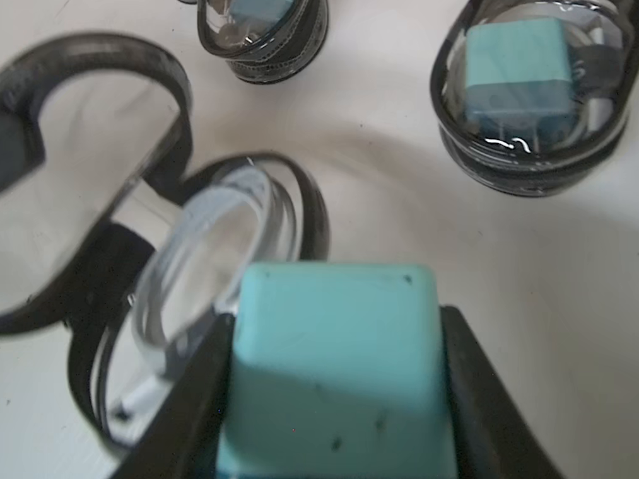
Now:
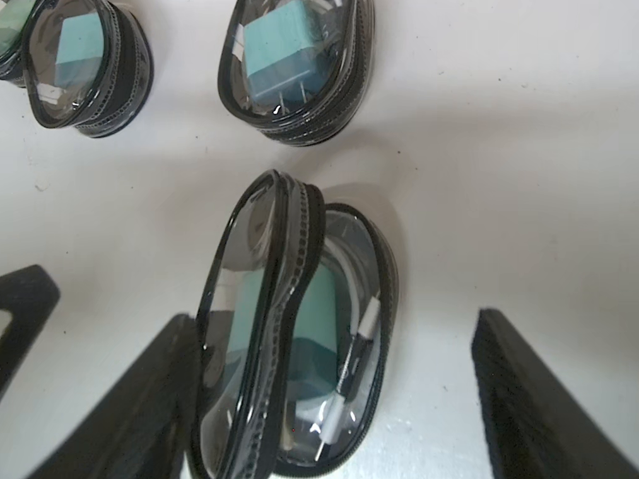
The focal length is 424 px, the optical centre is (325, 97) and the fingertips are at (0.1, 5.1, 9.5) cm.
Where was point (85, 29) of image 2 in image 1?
out of view
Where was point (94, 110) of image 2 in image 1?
[263, 53]
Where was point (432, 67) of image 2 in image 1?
out of view
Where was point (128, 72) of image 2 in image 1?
[308, 27]
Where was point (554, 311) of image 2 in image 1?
out of view
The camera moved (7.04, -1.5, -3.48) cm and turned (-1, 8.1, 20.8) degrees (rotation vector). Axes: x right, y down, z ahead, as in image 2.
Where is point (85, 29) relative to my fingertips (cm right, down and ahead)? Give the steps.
Same point in image 1: out of view, so can't triangulate
Depth by eye ≈ 28.2 cm
Right of the camera ≈ -16.0 cm
Down from the camera ≈ -4.2 cm
From the fingertips = (right, down, depth) - fingertips = (-16.0, -4.2, 28.2) - (0.1, 5.1, 9.5) = (-16.1, -9.3, 18.7) cm
Is that point where the fingertips would close? no
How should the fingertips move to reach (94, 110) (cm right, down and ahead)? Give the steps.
Same point in image 1: (263, 53)
Lens distortion: small
Corrected for the turn = (263, 53) rotated by (1, -8.1, -20.8) degrees = (188, 81)
Disparity in x = 188 - 94 = 94 px
Pixels from centre = 188 - 325 = -137 px
Depth = (focal length · move right - pixels from centre · move ahead) / disparity = (424 · 7.04 - (-137) · (-3.48)) / 94 = (2984.96 - 476.76) / 94 = 2508.2 / 94 = 26.7 cm
Right of the camera = (x - centre x) · depth / focal length = (94 - 325) · 26.7 / 424 = -14.5 cm
Down from the camera = (y - centre y) · depth / focal length = (110 - 97) · 26.7 / 424 = 0.8 cm
From the fingertips = (right, down, depth) - fingertips = (-14.5, 0.8, 26.7) - (0.1, 5.1, 9.5) = (-14.6, -4.3, 17.2) cm
Is that point where the fingertips would close? no
